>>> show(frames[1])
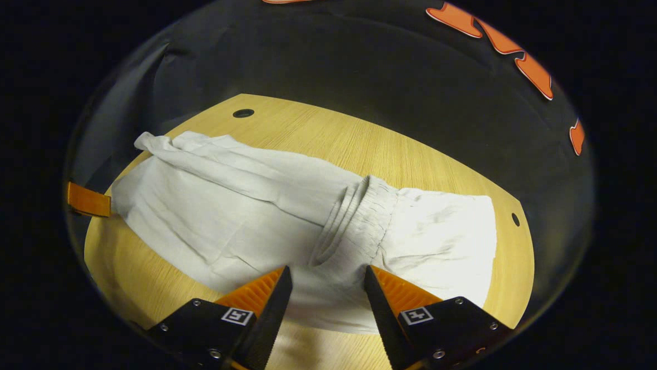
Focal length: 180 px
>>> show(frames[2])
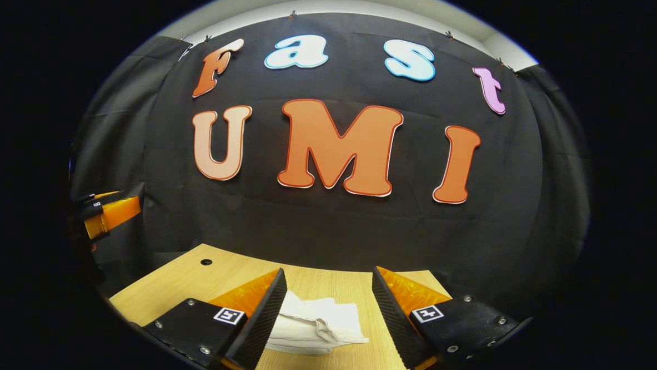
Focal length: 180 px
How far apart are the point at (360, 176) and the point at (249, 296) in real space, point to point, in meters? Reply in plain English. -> My estimate is 0.474 metres.
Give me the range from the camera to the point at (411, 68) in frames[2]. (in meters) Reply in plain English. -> It's 0.435 metres away.
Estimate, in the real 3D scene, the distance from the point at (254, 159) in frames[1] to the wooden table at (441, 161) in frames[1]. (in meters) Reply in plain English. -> approx 0.451 metres
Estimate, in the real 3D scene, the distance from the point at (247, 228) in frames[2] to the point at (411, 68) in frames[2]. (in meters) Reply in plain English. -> I get 0.899 metres.
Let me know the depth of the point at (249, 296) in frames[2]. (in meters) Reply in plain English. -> That's 0.089 metres.
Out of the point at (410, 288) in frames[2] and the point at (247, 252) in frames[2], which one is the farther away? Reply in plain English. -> The more distant is the point at (247, 252) in frames[2].
